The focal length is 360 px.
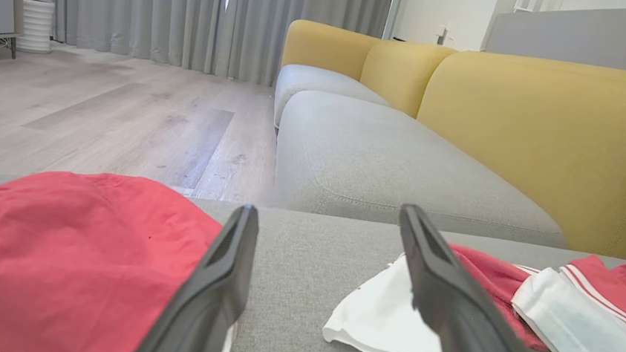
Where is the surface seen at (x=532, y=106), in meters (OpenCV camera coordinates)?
(0.586, -0.186, 0.950)

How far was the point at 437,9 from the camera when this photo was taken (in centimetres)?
238.5

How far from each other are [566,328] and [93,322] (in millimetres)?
322

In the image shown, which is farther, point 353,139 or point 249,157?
point 249,157

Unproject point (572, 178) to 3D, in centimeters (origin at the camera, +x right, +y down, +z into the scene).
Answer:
(57.3, 0.6, 77.1)

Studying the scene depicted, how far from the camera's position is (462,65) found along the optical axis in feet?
4.58

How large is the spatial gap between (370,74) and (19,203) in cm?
243.0

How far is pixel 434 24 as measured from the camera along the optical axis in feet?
7.83

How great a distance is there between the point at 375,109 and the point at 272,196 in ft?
1.66

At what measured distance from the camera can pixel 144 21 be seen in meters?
3.30

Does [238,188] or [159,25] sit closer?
[238,188]

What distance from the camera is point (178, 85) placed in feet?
8.81

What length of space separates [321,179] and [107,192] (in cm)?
41.1

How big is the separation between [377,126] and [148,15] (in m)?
3.06

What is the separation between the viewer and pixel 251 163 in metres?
1.59

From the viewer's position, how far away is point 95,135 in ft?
4.88

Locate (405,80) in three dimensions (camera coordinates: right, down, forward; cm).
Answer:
(46.9, -48.1, 183.3)

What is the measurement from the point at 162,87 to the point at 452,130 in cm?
200.3

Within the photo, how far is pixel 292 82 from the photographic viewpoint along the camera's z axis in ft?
6.19

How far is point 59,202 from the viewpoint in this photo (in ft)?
0.77

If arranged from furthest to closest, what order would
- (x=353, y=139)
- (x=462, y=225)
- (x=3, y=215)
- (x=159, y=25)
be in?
(x=159, y=25) > (x=353, y=139) > (x=462, y=225) > (x=3, y=215)

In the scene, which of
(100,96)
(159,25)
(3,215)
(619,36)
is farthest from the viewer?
(159,25)

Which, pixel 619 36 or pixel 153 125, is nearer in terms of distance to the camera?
pixel 619 36
